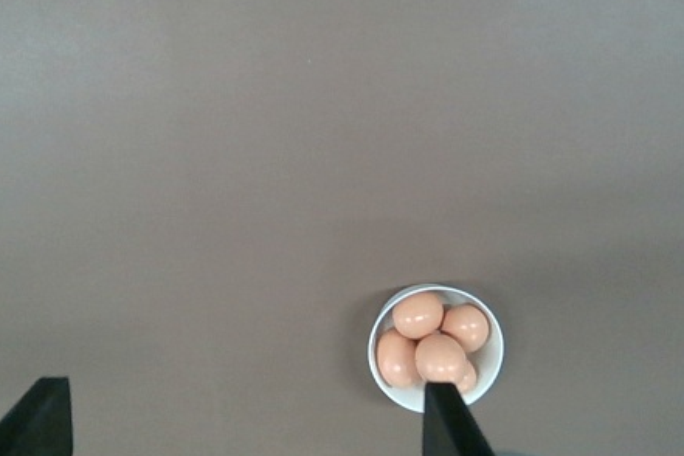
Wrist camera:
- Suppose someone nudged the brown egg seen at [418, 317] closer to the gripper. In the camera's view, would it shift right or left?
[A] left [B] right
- A
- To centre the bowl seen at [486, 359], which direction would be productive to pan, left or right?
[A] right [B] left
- A
